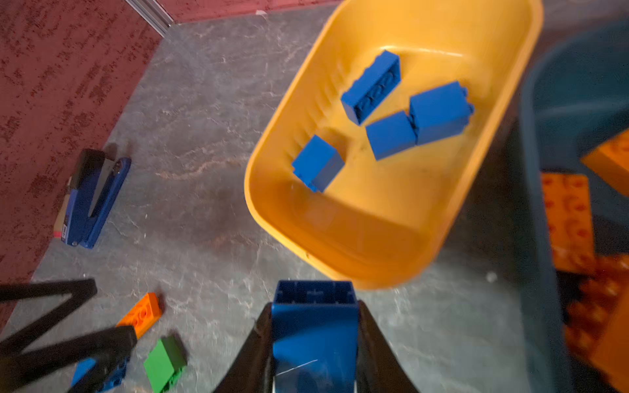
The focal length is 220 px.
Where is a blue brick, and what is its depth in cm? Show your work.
Pixel: (317, 164)
Edges: (303, 182), (332, 146)
Apparent size = √((332 − 303)² + (182 − 146)²) = 46 px
Actual size ≈ 4.3 cm
Distance from the camera = focal length × actual size ÷ apparent size = 220 × 4.3 ÷ 46 = 20.6 cm
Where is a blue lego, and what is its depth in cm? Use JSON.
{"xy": [381, 77], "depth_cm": 21.5}
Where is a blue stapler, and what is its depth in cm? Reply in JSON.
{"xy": [88, 208], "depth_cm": 36.1}
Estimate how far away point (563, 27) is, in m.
0.196
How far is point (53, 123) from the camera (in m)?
0.433
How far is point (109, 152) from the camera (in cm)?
44.5
